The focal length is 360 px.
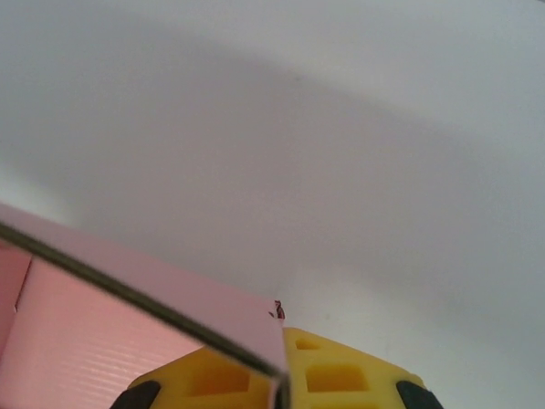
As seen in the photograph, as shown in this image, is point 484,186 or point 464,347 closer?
point 464,347

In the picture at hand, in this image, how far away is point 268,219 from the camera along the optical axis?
242 millimetres

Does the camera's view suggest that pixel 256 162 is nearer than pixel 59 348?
No

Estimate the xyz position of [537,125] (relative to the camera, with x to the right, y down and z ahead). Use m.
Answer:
(0.210, -0.063, 0.279)

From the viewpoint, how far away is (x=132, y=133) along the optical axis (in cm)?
25.5

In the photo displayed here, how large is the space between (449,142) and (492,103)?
0.182ft

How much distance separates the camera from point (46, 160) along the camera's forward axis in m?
0.245

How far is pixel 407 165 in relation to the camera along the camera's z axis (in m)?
0.261

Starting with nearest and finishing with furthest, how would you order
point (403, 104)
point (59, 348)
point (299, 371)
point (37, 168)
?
1. point (299, 371)
2. point (59, 348)
3. point (37, 168)
4. point (403, 104)

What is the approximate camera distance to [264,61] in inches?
11.04

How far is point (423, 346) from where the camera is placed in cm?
22.3

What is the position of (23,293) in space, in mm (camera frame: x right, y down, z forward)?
(-150, 54, 214)

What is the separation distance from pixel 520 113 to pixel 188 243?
276mm

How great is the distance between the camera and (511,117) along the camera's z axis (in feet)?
0.916

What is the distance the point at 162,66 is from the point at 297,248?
173 mm

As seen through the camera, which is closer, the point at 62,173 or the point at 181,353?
the point at 181,353

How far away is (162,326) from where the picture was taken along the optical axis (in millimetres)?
213

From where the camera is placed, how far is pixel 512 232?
0.821 ft

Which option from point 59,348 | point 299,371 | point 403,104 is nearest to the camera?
point 299,371

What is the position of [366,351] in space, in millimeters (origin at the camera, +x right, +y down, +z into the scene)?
(59, 92, 221)

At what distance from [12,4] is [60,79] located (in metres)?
0.084

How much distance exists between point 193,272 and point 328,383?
0.168 meters

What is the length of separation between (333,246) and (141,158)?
14.6 cm
